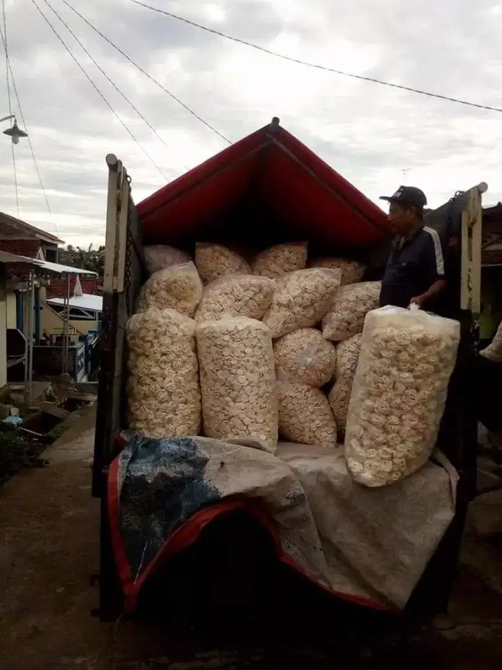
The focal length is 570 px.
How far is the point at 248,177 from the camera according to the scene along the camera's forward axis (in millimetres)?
2832

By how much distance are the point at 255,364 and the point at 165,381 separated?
367mm

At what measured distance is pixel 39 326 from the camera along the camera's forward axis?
47.8ft

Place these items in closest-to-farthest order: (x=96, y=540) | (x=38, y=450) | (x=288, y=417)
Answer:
(x=288, y=417)
(x=96, y=540)
(x=38, y=450)

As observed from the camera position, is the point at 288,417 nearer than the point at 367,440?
No

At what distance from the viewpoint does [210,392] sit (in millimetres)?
2320

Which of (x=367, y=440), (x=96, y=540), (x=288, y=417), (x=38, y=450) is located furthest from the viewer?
(x=38, y=450)

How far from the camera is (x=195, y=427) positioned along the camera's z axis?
93.0 inches

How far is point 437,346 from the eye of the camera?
1.95 metres

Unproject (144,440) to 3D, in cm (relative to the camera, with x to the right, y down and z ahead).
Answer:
(-40, 39, 213)

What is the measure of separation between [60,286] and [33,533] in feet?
54.3

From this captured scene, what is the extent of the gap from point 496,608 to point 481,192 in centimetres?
204

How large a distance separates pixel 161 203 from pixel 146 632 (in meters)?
1.93

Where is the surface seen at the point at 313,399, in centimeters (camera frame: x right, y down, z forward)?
(28, 28, 251)

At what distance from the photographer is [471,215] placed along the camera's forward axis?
2.10 m

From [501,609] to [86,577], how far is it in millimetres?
2138

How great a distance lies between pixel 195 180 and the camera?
2645 millimetres

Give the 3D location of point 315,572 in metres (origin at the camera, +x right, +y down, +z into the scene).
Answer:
(0.22, 0.82, 1.98)

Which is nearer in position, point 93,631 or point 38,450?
point 93,631

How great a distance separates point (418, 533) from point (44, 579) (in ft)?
6.88

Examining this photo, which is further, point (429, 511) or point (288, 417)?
point (288, 417)

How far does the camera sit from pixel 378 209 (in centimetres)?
280

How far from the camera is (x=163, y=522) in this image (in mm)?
1855
